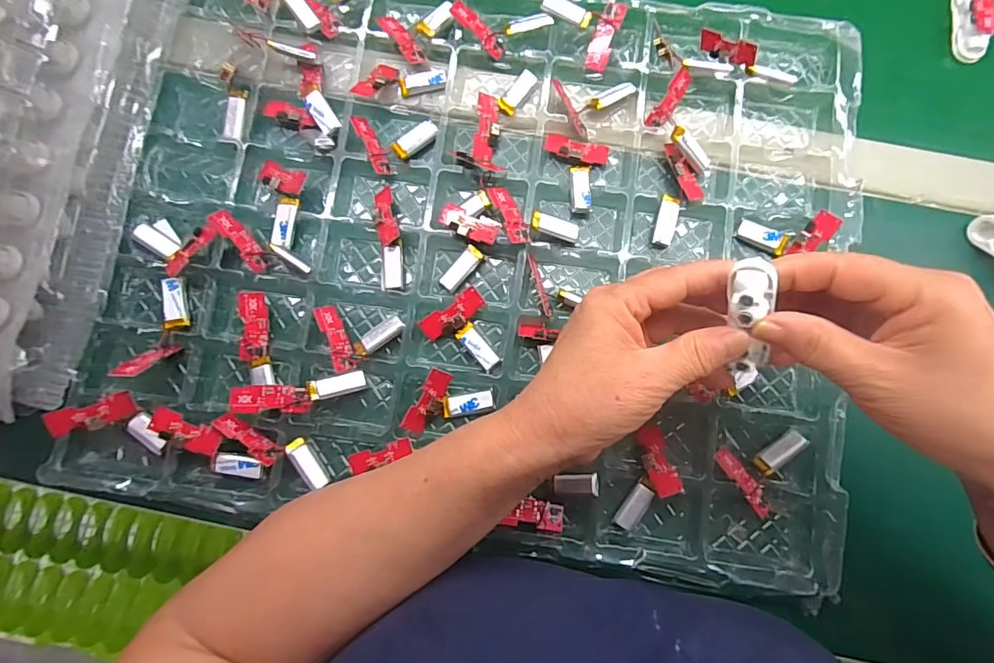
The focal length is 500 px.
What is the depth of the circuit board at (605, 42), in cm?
34.9
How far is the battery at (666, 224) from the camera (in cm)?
33.7
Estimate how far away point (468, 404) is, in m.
0.32
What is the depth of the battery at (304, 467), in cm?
30.6
